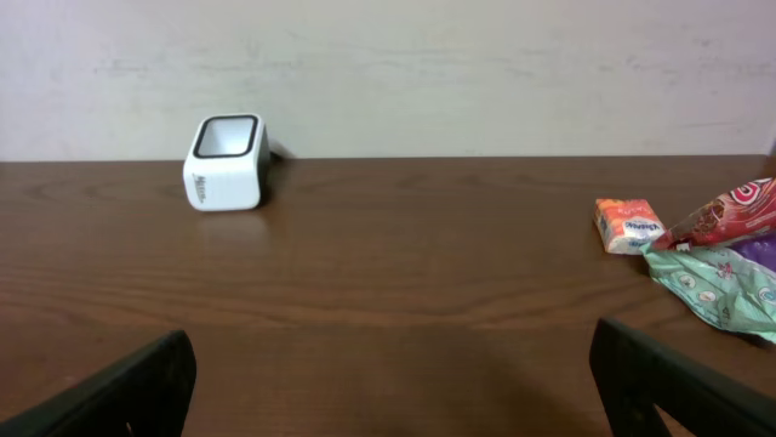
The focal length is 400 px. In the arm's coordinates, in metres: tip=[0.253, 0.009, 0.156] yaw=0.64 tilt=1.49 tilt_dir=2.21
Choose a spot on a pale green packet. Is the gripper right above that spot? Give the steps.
Pale green packet: pixel (723, 284)
Going straight down, the gripper lands: below the picture
Gap right in the picture ≈ 0.266 m
Gap up in the picture ≈ 0.181 m
Picture right, in the arm's axes = (cos(yaw), sin(yaw)) = (cos(0.64), sin(0.64)) = (0.802, 0.597)
Picture up, in the arm's axes = (-sin(yaw), cos(yaw)) = (-0.597, 0.802)
Move = gap right × picture right + gap up × picture up = 0.266 × (0.802, 0.597) + 0.181 × (-0.597, 0.802) = (0.105, 0.304) m
Goal = tip + move = (0.253, 0.009) + (0.105, 0.304) = (0.358, 0.313) m
Length of the move = √(0.105² + 0.304²) = 0.322 m
Lined up (within 0.02 m)? 0.322 ≥ 0.02, so no
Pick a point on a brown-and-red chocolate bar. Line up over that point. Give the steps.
Brown-and-red chocolate bar: pixel (736, 216)
Going straight down, the gripper lands: below the picture
Gap right in the picture ≈ 0.281 m
Gap up in the picture ≈ 0.211 m
Picture right, in the arm's axes = (cos(yaw), sin(yaw)) = (cos(0.64), sin(0.64)) = (0.802, 0.597)
Picture up, in the arm's axes = (-sin(yaw), cos(yaw)) = (-0.597, 0.802)
Move = gap right × picture right + gap up × picture up = 0.281 × (0.802, 0.597) + 0.211 × (-0.597, 0.802) = (0.099, 0.337) m
Goal = tip + move = (0.253, 0.009) + (0.099, 0.337) = (0.352, 0.346) m
Length of the move = √(0.099² + 0.337²) = 0.351 m
Lined up already (within 0.02 m)? 0.351 ≥ 0.02, so no
